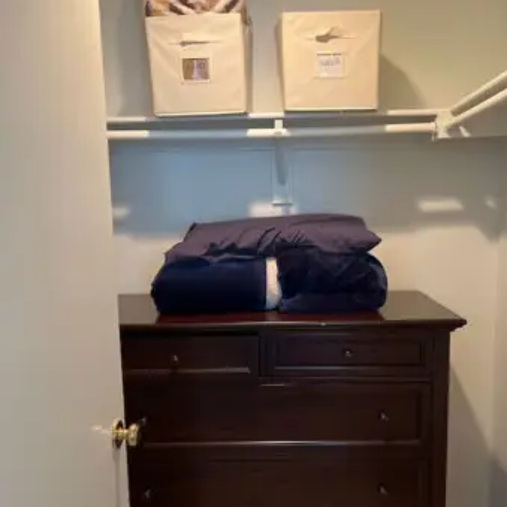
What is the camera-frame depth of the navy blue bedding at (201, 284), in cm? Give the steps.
Edges: (150, 287), (266, 287)
Real size parallel to the image plane ≈ 35.5 cm
Size in pixels = 266 - 150 = 116 px
Focal length ≈ 660 px
Depth = focal length · real size / size in pixels = 660 · 35.5 / 116 = 202.0 cm
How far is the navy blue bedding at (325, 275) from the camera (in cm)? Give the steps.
Edges: (278, 273), (383, 267)
Real size parallel to the image plane ≈ 32.0 cm
Size in pixels = √((383 - 278)² + (273 - 267)²) = 105 px
Depth = focal length · real size / size in pixels = 660 · 32.0 / 105 = 201.1 cm
